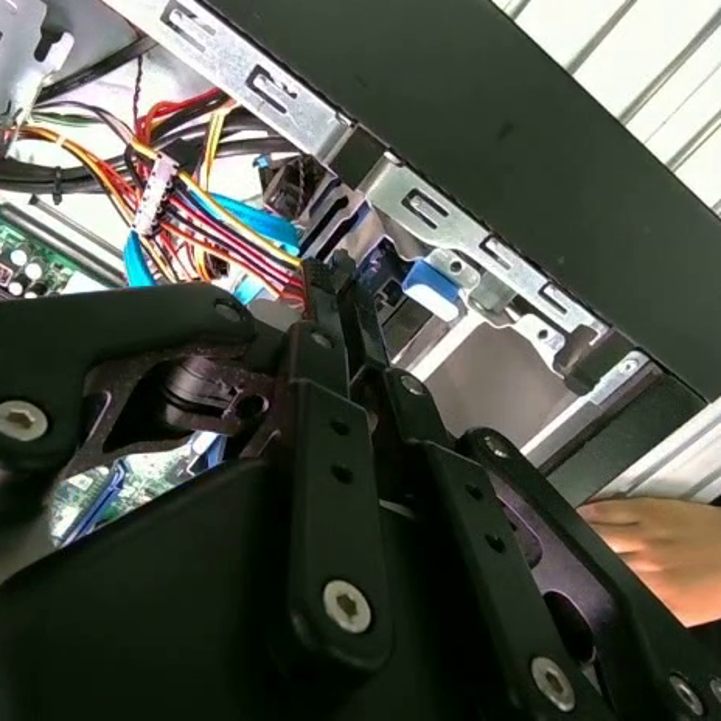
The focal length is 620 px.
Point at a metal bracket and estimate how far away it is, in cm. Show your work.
Location: (151, 2)
Edge pixels: (196, 71), (228, 27)
Span in pixels = √((228 − 196)² + (71 − 27)²) = 54 px
True span ≈ 1.2 cm
Depth = focal length × true span / span in pixels = 620 × 1.2 / 54 = 13.8 cm
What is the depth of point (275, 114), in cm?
14.3
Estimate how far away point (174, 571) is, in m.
0.067
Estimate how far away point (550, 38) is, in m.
0.293
